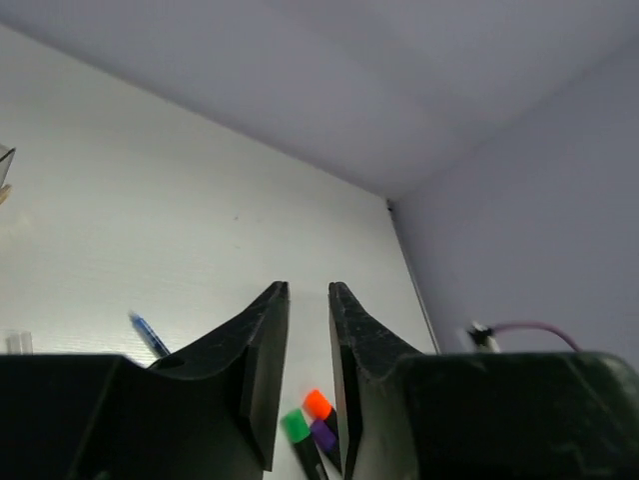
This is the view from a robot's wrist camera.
[request] Estimate how far from the lens the point at column 312, row 21 is.
A: 330 mm
B: 566 mm
[reply] B
[request] please estimate depth for the point at column 269, row 46
A: 892 mm
B: 584 mm
[reply] B
[request] Check if the point at column 391, row 247 is closer to camera than the point at column 400, row 75.
A: Yes
B: No
[reply] B
[request] Is distance camera to the point at column 588, row 327 smaller than 400 mm?
A: No
B: Yes
[reply] A
[request] Tell me how far into the scene the point at column 273, row 226 sits, measured from the camera.
A: 1247 mm
B: 2390 mm
C: 4582 mm
D: 650 mm
[reply] D
[request] Judging from the image, how far is the point at column 588, row 327 from the point at column 319, row 50?
A: 1115 mm
B: 650 mm
[reply] B
[request] is the point at column 319, row 50 closer than 1100 mm to the camera
A: Yes
B: No
[reply] A
